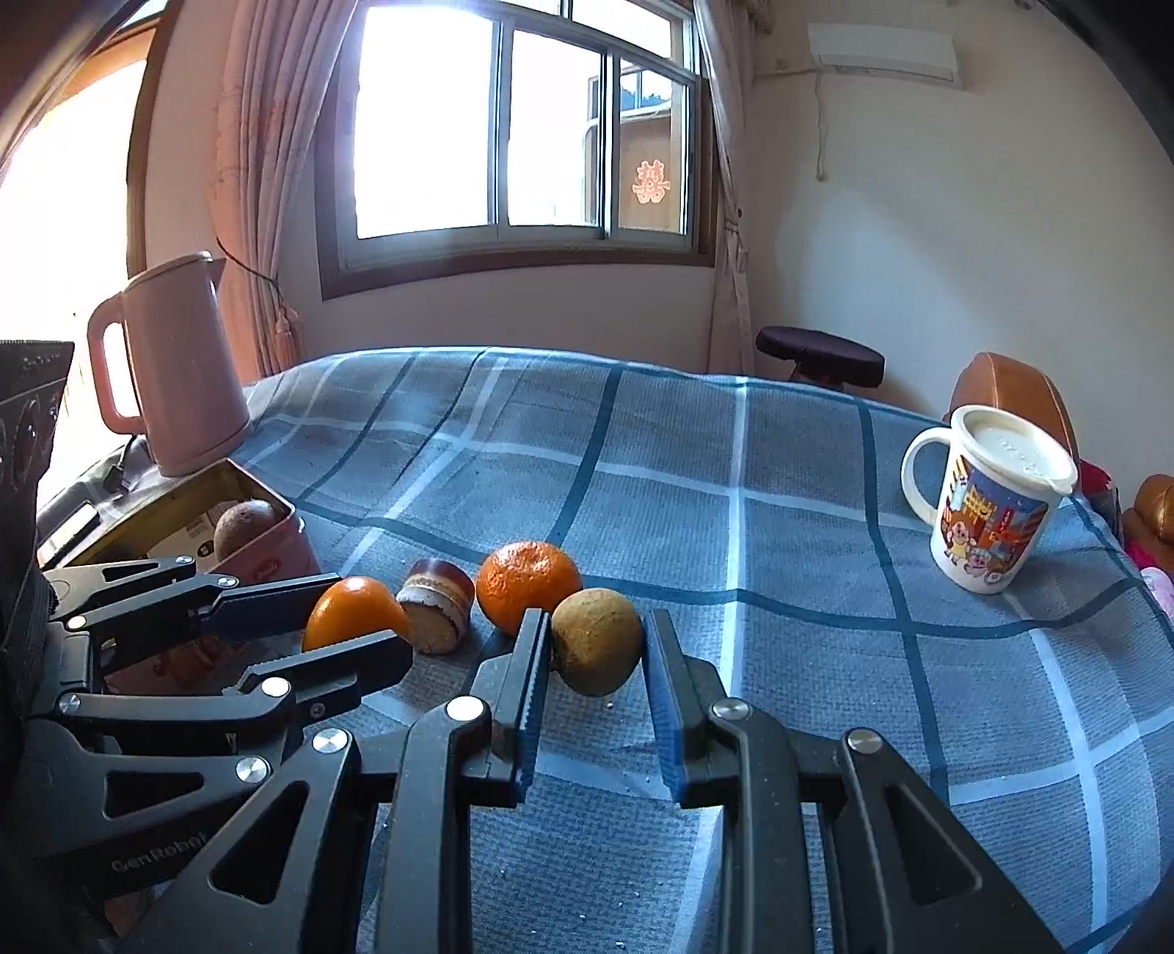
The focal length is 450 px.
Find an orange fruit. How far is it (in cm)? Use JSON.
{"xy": [527, 574], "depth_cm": 18.6}
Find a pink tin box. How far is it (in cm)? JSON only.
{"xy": [283, 548], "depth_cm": 18.7}
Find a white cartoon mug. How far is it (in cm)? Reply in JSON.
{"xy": [976, 558], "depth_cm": 19.9}
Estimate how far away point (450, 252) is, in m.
1.143
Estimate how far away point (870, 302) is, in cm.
175.4
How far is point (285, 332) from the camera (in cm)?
81.1
